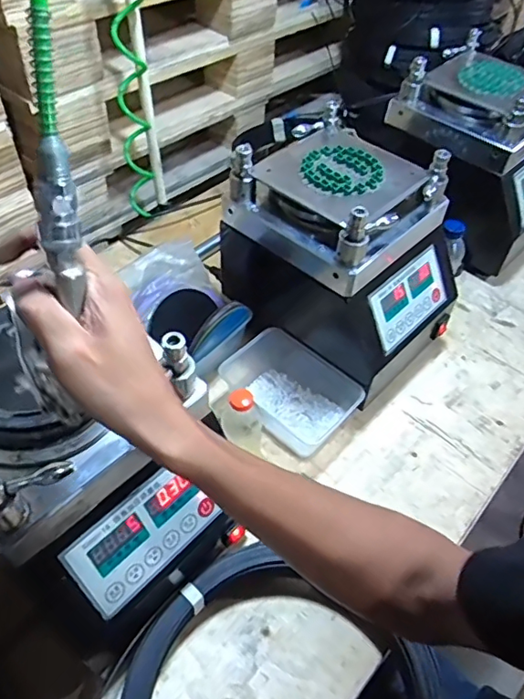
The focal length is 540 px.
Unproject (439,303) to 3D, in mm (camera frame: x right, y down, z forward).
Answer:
(254, -66, 771)

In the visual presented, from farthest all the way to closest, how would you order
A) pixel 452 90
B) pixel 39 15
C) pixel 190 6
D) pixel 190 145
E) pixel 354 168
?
pixel 190 145 → pixel 190 6 → pixel 452 90 → pixel 354 168 → pixel 39 15

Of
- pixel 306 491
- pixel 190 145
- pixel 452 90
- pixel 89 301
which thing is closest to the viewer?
pixel 89 301

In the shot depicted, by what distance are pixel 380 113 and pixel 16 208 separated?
0.758 meters

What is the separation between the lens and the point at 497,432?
772 millimetres

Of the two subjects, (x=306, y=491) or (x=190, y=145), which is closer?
(x=306, y=491)

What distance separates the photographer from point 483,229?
93.9 cm

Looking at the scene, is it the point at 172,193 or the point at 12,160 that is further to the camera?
the point at 172,193

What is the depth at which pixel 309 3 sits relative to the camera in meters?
1.214

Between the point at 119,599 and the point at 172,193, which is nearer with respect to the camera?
the point at 119,599

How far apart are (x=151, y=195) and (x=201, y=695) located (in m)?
0.887

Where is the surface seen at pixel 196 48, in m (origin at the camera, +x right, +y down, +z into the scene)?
(-0.127, -0.587, 1.053)

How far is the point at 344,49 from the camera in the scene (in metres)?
1.312

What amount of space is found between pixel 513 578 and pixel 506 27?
1.677 meters

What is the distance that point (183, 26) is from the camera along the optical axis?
110.5 centimetres

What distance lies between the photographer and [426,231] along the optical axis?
0.760 m

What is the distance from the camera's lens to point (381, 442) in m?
0.752

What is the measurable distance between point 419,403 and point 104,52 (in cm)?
79.1

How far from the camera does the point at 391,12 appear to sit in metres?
1.107

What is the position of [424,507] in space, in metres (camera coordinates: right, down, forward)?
(0.208, 0.202, 0.689)

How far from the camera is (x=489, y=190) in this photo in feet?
2.913

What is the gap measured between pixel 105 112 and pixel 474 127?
62.3 centimetres

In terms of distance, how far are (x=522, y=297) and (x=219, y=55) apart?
0.747 meters
